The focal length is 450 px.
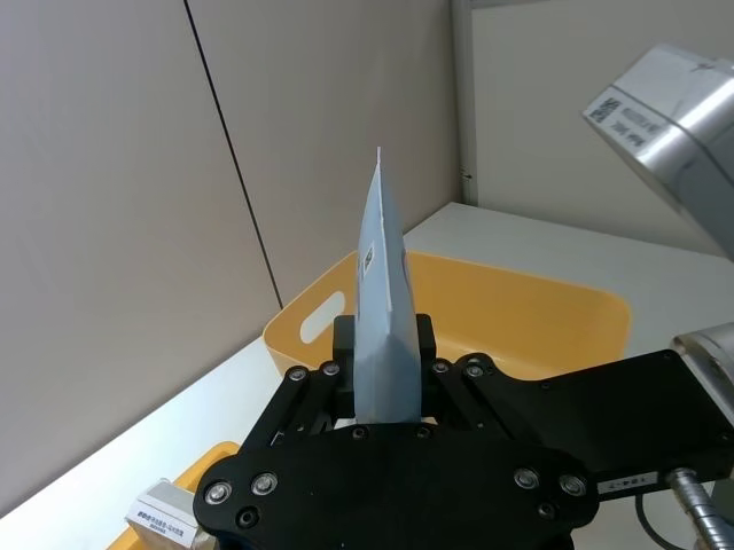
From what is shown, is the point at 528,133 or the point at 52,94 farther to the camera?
the point at 528,133

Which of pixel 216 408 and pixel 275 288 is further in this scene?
pixel 275 288

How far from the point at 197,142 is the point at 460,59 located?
0.510m

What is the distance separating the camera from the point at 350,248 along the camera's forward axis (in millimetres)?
759

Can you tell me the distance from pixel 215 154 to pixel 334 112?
192 mm

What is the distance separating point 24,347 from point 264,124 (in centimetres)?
34.7

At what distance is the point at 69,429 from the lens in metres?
0.462

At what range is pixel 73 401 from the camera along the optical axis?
45.9 centimetres

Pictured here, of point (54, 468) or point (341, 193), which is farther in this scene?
point (341, 193)

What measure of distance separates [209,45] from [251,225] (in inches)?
8.42

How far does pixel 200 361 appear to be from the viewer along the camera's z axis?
57.6cm

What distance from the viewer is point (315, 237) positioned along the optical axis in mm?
692

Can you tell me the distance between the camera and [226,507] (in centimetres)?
10.7

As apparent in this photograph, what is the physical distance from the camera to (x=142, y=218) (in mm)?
470

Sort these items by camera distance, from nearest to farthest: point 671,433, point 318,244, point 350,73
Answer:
1. point 671,433
2. point 350,73
3. point 318,244

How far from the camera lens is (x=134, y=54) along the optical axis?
413 millimetres

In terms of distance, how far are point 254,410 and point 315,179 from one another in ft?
1.082

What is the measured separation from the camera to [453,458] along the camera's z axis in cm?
11.5

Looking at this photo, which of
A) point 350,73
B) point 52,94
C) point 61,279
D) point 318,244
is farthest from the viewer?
point 318,244

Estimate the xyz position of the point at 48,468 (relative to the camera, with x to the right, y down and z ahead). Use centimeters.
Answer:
(-32.2, 19.5, 45.4)

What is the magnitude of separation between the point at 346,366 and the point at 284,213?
0.493 meters

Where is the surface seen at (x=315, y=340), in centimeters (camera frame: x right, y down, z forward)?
(-5.7, 7.4, 51.8)

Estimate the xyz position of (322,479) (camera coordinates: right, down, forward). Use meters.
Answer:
(-0.011, 0.051, 0.113)
